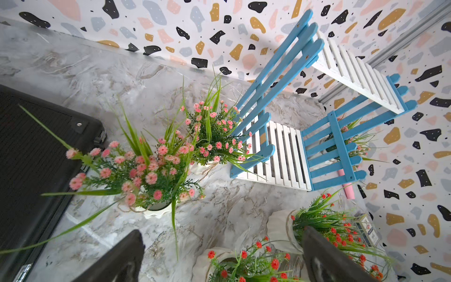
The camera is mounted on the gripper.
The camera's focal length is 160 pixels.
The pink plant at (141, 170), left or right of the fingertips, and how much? 0.093 m left, roughly.
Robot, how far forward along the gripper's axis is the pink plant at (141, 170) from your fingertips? Something like 0.086 m.
